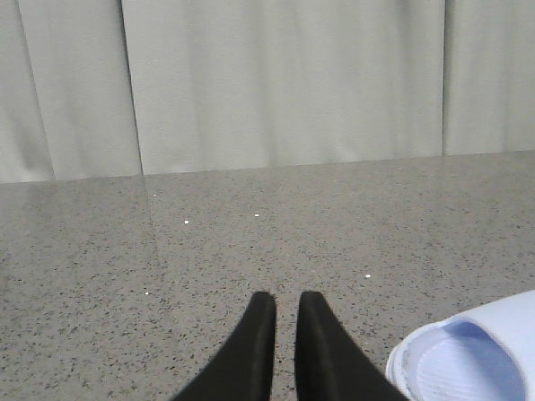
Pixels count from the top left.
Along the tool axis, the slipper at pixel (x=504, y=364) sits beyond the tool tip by 0.080 metres.
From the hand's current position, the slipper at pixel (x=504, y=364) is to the right.
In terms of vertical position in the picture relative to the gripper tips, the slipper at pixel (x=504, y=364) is further down.
